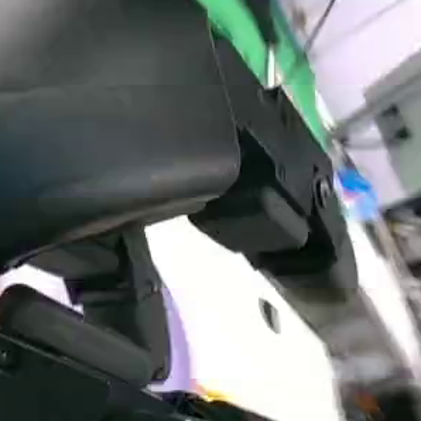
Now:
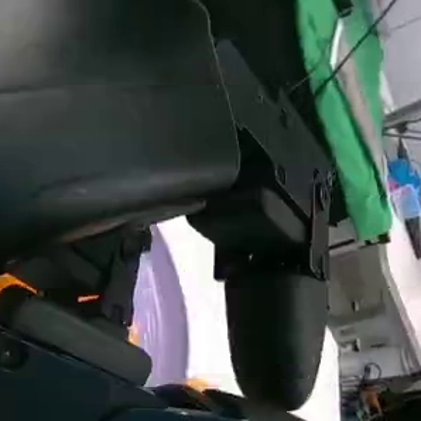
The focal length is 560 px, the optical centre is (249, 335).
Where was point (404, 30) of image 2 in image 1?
[330, 51]
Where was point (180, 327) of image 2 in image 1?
[178, 343]
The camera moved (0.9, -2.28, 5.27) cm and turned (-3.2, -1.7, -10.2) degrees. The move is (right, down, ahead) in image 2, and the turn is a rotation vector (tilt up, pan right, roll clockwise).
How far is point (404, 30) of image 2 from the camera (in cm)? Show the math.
Match in image 1: (330, 51)
Lens distortion: too large to triangulate
Depth ≈ 202.2 cm
